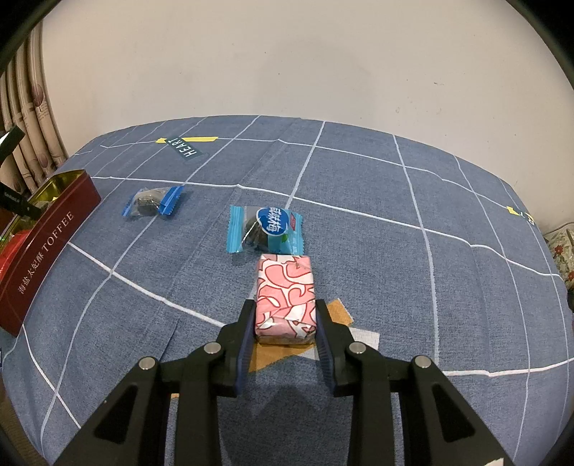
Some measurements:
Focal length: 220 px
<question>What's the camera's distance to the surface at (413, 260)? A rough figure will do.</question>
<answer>around 0.15 m</answer>
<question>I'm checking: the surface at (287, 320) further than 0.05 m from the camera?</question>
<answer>yes</answer>
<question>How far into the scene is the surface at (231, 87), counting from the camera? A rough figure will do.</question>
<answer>around 0.34 m</answer>
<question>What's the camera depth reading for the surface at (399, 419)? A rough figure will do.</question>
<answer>around 0.08 m</answer>
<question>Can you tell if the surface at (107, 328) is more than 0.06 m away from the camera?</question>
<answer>yes</answer>
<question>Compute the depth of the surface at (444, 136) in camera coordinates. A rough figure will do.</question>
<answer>around 0.28 m</answer>
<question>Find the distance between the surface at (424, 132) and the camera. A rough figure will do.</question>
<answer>around 0.29 m</answer>
